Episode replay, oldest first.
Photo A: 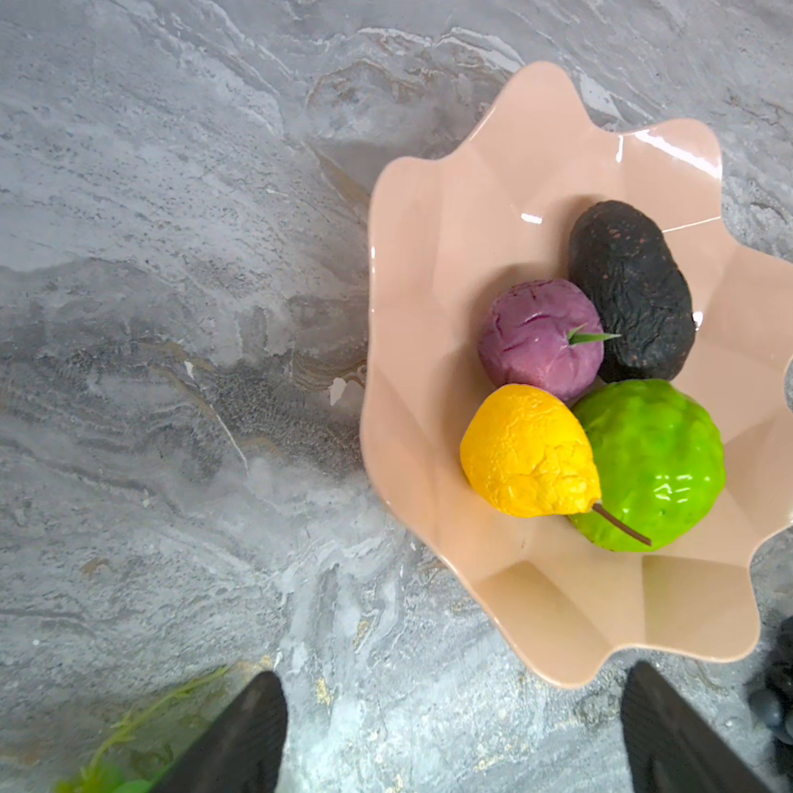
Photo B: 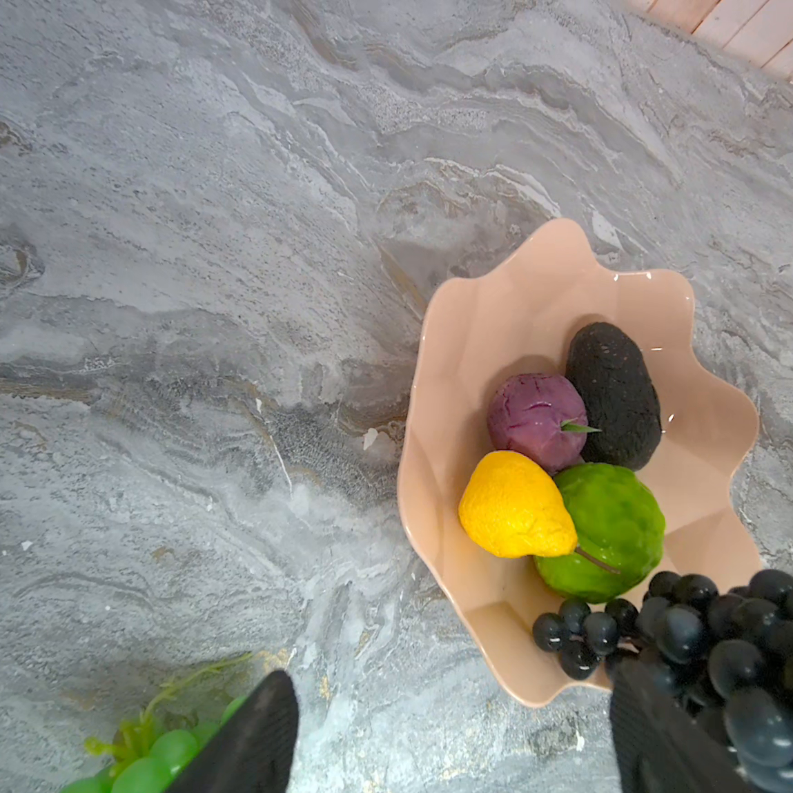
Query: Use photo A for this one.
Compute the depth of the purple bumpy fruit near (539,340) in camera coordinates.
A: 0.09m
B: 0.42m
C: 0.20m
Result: C: 0.20m
